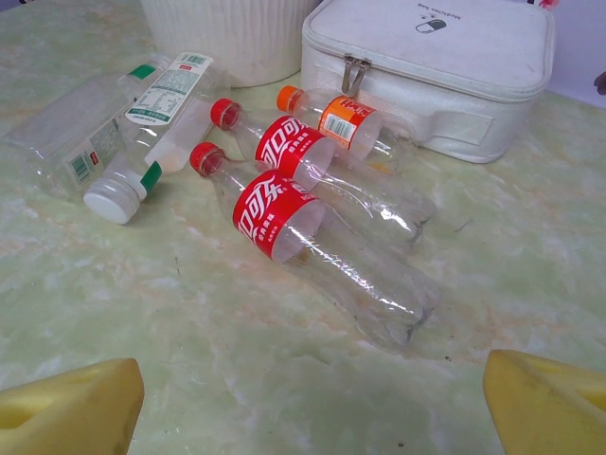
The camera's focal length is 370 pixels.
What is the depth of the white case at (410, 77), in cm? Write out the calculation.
Real size ≈ 24.8 cm
Edges: (301, 72), (547, 84)
Size in pixels = √((547 - 301)² + (84 - 72)²) = 246 px
Distance from the camera = focal length × real size / size in pixels = 370 × 24.8 / 246 = 37.3 cm
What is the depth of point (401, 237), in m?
0.296
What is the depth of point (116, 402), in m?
0.083
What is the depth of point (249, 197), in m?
0.281
